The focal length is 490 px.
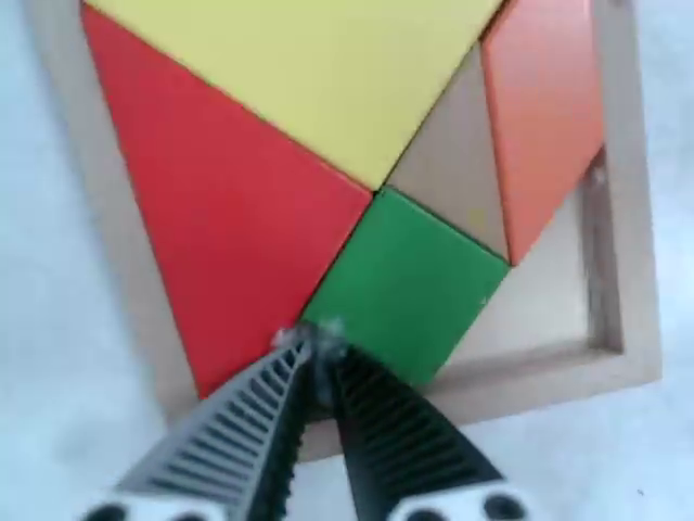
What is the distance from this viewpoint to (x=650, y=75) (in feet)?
0.372

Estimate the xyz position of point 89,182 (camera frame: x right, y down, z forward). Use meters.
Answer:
(-0.052, -0.016, 0.100)

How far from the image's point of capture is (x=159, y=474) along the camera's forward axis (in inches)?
3.26

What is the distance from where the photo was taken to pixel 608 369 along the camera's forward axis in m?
0.119

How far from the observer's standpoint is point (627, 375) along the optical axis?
12.0 centimetres

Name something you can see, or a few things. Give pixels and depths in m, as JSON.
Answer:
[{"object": "red triangle", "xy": [218, 228], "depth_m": 0.102}, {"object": "yellow triangle", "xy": [316, 65], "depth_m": 0.096}, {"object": "tray", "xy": [624, 272], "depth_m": 0.114}, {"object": "orange parallelogram", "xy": [542, 109], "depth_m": 0.101}, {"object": "green square", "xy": [412, 282], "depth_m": 0.107}]

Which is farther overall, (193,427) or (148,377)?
(148,377)

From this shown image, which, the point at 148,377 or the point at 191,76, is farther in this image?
the point at 148,377

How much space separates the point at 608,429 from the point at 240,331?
0.337 ft

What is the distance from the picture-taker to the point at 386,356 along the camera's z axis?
0.368 feet

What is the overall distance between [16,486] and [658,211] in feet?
0.574

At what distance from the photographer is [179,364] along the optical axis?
0.360ft

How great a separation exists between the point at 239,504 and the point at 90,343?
0.061 metres

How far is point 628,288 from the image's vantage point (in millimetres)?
115

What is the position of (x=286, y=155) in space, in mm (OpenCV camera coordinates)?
(-12, -21, 100)

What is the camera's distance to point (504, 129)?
101 mm

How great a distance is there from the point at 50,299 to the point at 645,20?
0.493ft
